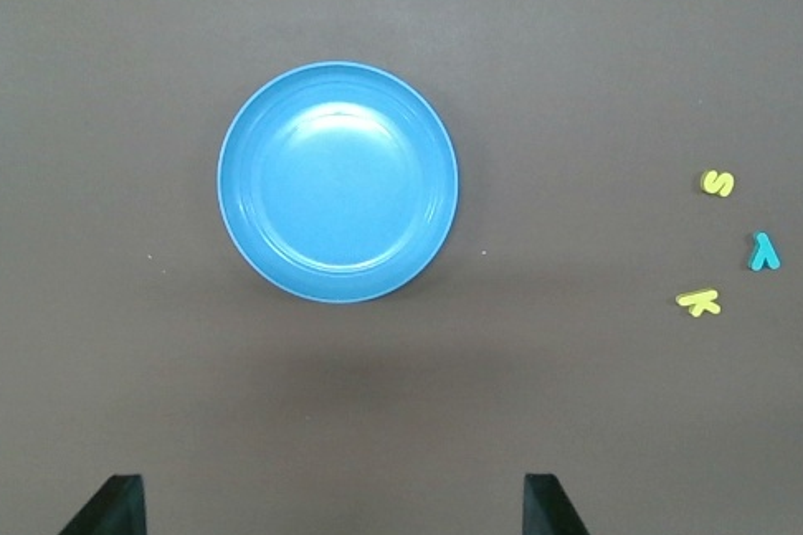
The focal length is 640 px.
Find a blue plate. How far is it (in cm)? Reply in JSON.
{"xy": [337, 184], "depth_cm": 54.3}
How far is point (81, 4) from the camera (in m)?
0.530
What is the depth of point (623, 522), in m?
0.591
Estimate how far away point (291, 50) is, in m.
0.532
